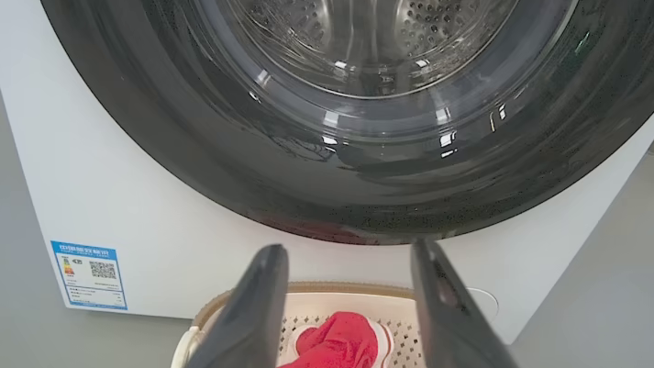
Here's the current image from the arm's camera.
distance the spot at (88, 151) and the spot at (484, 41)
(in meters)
0.349 m
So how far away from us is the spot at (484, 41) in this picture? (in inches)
14.0 in
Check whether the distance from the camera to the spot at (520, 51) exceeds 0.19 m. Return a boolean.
True
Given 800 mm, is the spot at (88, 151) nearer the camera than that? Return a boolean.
True
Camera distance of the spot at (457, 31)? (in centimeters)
35.5 cm
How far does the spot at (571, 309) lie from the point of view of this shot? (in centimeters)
66.5 cm
